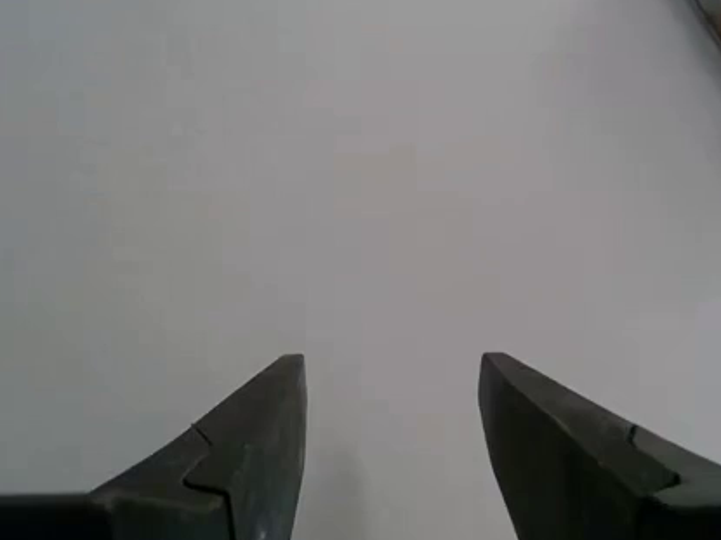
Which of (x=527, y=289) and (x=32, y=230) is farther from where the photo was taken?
(x=527, y=289)

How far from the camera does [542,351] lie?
0.618ft

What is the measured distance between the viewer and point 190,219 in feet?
0.544

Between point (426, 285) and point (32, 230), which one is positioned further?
point (426, 285)

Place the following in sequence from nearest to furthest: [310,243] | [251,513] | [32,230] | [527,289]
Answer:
[251,513] → [32,230] → [310,243] → [527,289]

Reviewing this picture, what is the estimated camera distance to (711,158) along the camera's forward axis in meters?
0.264

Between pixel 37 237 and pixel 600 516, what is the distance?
0.147 meters

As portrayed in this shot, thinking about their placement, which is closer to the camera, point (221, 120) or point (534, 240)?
point (221, 120)

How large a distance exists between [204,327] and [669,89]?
249mm

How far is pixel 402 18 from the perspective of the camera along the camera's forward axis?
0.234 metres

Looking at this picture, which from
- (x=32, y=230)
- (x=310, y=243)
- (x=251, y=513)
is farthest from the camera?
(x=310, y=243)

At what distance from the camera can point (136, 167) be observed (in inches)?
6.59

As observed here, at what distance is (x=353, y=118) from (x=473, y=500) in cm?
13.2

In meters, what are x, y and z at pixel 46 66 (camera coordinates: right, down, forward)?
(-0.097, -0.063, 0.171)

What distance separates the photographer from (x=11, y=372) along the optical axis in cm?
13.4

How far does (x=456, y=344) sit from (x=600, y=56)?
0.173 meters

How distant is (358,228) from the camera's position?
7.26 inches

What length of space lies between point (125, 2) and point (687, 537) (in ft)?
0.697

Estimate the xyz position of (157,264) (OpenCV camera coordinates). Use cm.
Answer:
(-5.7, -0.1, 15.7)

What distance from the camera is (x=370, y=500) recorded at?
150 millimetres

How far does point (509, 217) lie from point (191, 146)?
0.113 m

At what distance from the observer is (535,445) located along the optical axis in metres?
0.082

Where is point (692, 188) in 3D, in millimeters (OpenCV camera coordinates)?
(145, -36, 250)
